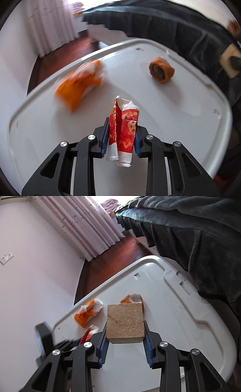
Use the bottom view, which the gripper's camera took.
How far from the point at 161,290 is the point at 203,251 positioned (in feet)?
0.478

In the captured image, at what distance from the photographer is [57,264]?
3.825 feet

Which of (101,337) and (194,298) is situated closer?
(101,337)

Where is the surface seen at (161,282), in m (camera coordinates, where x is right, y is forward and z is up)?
(0.111, 0.278, 0.032)

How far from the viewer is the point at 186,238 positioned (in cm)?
17.8

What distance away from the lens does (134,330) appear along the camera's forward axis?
86 millimetres

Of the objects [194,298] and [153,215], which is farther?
[153,215]

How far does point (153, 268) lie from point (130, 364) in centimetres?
28.1

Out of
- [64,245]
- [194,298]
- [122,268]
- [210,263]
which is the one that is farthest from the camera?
[64,245]

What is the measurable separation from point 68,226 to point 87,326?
72.24 inches

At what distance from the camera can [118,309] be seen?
9.9 centimetres

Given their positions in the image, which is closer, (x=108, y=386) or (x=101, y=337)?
(x=101, y=337)

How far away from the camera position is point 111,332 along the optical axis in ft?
0.282

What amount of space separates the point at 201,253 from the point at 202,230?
1.85 inches

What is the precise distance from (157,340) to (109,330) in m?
0.041

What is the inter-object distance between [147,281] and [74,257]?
171.3cm

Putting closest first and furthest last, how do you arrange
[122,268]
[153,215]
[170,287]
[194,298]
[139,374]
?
[139,374], [194,298], [170,287], [153,215], [122,268]

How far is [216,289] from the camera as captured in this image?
15.9 centimetres

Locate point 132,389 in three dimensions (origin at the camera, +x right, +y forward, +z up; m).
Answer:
(0.020, 0.152, -0.193)

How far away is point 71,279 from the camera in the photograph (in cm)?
133.3

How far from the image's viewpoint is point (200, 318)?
0.526 ft

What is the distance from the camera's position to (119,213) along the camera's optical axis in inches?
33.36

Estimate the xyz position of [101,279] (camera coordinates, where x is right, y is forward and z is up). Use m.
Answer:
(-0.227, 1.291, 0.169)
